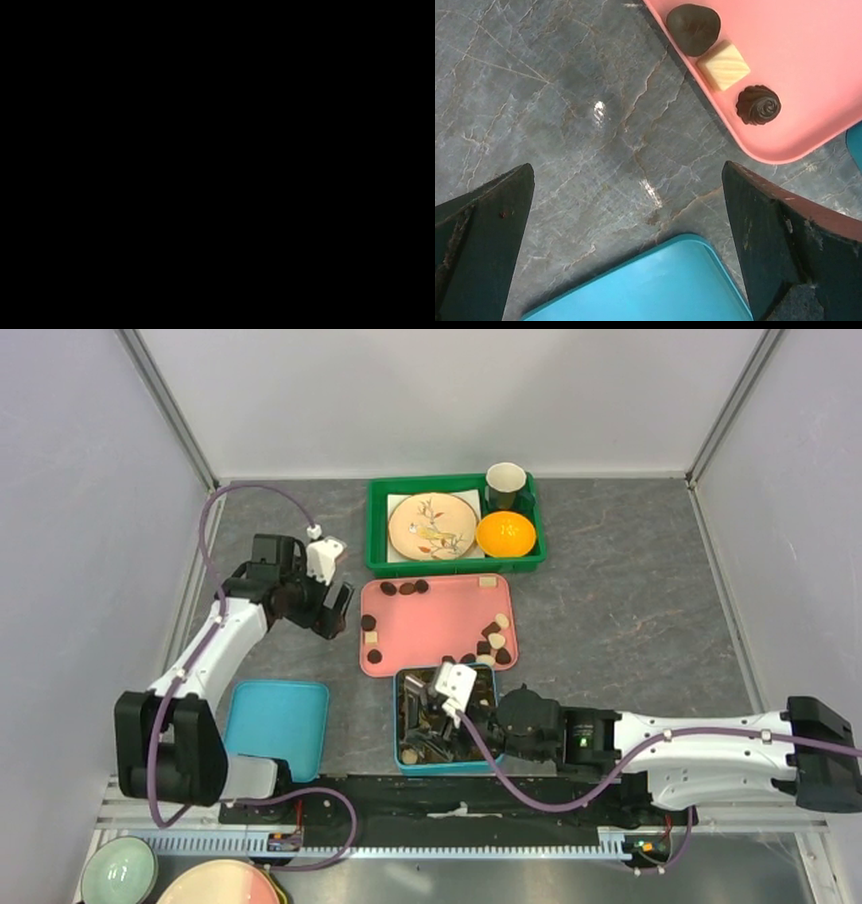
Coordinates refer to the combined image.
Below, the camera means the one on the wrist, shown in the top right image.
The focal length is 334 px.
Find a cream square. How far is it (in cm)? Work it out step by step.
Location: (724, 66)
Edge pixels: (706, 78), (740, 54)
Apparent size = √((740 - 706)² + (78 - 54)²) = 42 px
Actual size ≈ 2.6 cm
Distance from the camera = focal length × actual size / apparent size = 334 × 2.6 / 42 = 20.7 cm
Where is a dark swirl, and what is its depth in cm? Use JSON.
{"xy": [758, 104], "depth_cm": 22.2}
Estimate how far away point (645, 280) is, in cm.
27.1
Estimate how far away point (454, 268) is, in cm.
8.3
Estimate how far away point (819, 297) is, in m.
0.074
